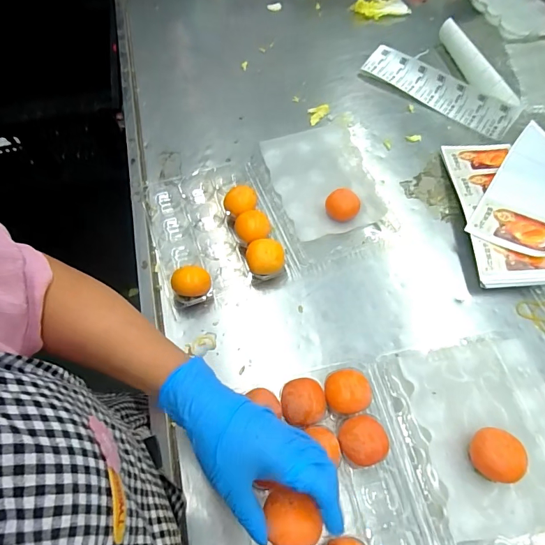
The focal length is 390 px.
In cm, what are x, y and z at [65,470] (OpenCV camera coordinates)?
(-10.8, 10.4, 20.0)

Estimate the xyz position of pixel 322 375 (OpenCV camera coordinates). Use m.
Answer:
(0.060, 0.123, 0.470)

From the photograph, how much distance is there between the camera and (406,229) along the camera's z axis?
1.948 ft

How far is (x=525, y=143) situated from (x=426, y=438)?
0.496 metres

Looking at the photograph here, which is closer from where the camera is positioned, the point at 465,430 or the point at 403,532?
the point at 403,532

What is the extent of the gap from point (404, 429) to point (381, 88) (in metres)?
0.624

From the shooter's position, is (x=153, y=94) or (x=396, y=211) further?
(x=153, y=94)

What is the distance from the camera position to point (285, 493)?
12.66 inches

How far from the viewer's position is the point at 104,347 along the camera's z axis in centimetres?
34.5

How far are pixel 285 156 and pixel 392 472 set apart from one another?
1.550 ft

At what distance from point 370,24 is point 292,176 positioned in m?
0.487

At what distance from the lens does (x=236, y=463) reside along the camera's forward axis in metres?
0.299

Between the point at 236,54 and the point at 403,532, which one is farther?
the point at 236,54

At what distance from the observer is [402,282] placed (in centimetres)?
54.8

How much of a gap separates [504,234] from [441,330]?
166 millimetres

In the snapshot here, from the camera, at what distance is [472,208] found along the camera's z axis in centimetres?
57.1

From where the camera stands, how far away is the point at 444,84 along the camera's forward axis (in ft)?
2.344

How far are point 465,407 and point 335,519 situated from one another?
0.239 m

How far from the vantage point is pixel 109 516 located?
222 mm

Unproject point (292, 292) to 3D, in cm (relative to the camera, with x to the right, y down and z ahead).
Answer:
(2.7, 2.8, 54.5)

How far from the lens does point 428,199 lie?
621 millimetres

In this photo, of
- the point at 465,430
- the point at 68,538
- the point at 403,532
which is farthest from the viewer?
the point at 465,430

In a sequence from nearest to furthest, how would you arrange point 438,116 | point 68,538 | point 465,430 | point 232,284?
point 68,538, point 465,430, point 232,284, point 438,116
